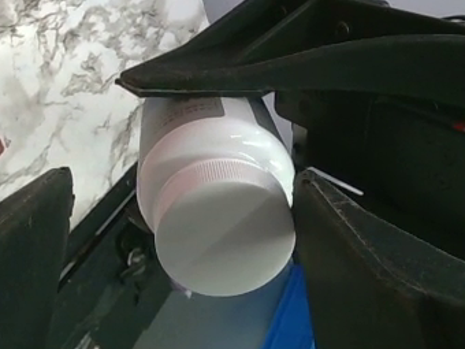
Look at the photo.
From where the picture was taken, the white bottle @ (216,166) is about 0.146 m away.
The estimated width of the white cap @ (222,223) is 0.037 m.
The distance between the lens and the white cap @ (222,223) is 0.145 m.
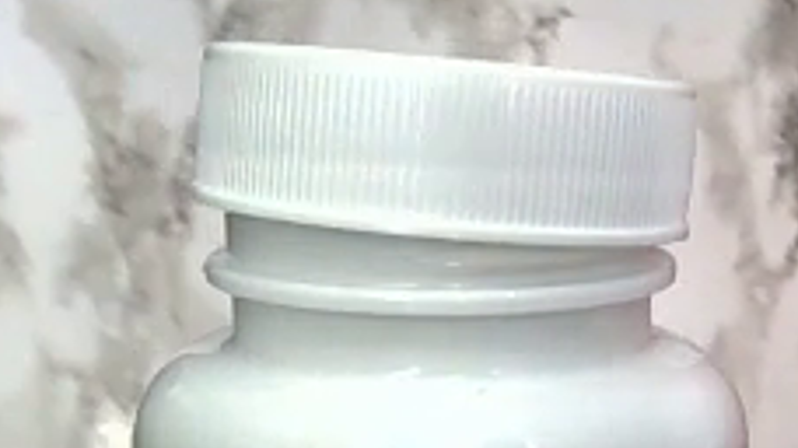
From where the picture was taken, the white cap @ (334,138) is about 0.092 m away.
